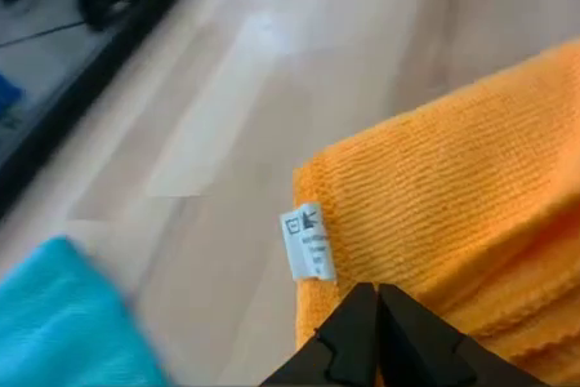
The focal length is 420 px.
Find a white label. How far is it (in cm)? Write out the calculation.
Position in the image: (307, 241)
Opposite edges: (286, 249), (327, 240)
Apparent size = √((327 − 286)² + (249 − 240)²) = 42 px
Real size ≈ 1.2 cm
Depth = focal length × real size / apparent size = 420 × 1.2 / 42 = 12.0 cm
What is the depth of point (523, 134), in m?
0.111
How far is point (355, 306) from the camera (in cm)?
8.9
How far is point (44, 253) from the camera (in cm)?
17.8
